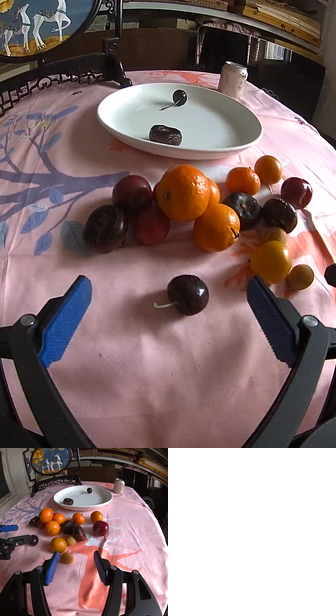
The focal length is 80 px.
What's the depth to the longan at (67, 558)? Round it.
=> The camera sees the longan at (67, 558) at a depth of 15 cm.
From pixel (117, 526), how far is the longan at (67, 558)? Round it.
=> Pixel (117, 526) and the longan at (67, 558) are 17 cm apart.
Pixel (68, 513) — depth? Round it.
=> The depth of pixel (68, 513) is 27 cm.
